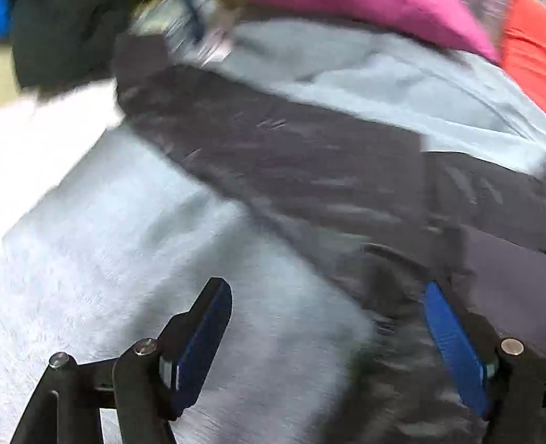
How far back from the lens is the surface at (149, 140)?
A: 27.5cm
B: 17.8cm
Answer: A
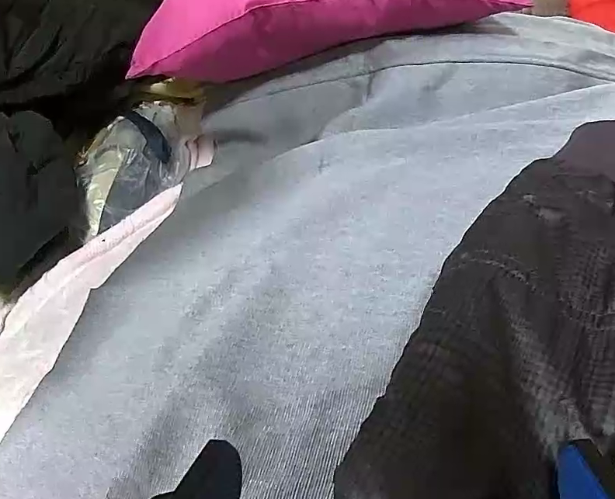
How far back from the lens is the surface at (603, 233)?
A: 17.2cm
B: 2.3cm
C: 4.5cm
D: 8.8cm
Answer: A
